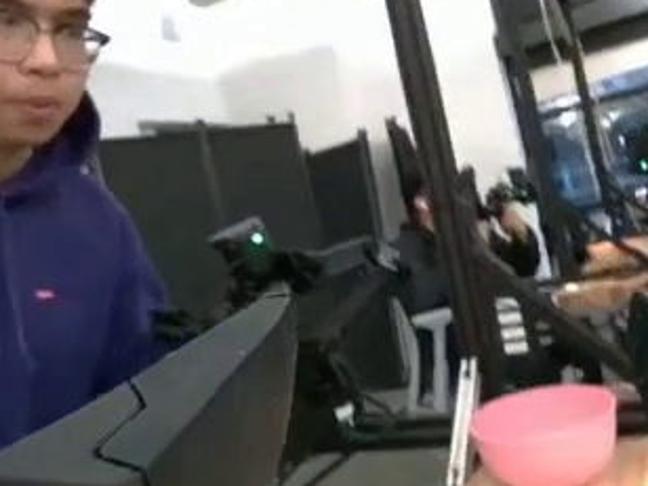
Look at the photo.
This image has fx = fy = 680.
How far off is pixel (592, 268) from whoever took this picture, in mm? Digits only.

1924

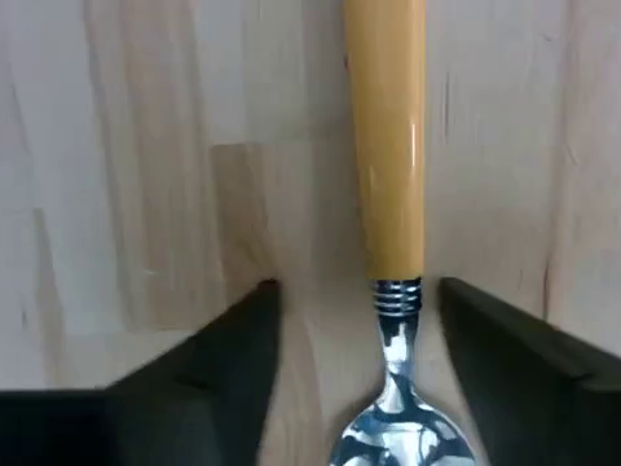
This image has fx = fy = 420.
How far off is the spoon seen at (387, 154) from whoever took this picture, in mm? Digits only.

86

